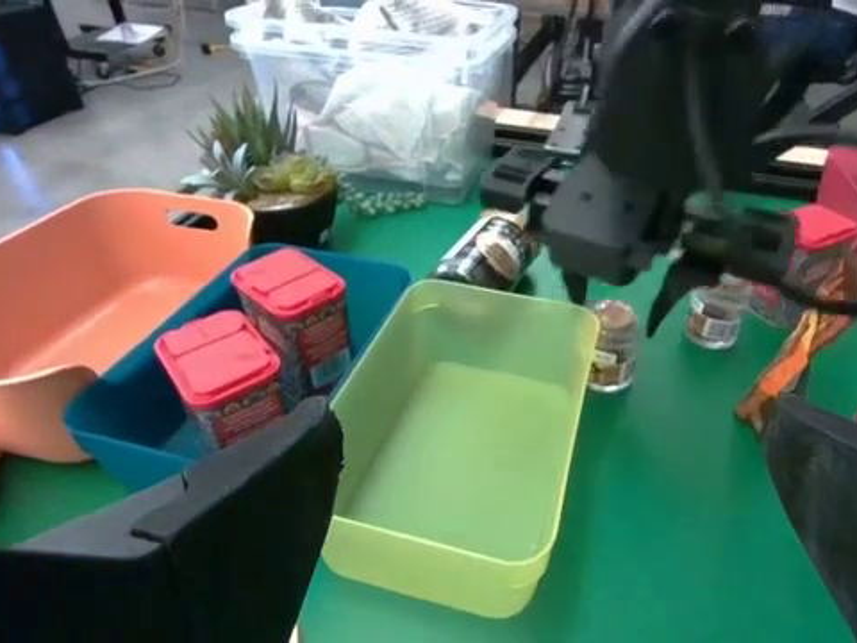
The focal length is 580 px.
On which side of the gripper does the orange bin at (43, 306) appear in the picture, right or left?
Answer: left
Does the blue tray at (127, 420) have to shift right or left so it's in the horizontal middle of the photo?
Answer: right
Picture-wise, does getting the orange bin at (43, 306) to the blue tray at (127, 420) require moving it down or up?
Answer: down
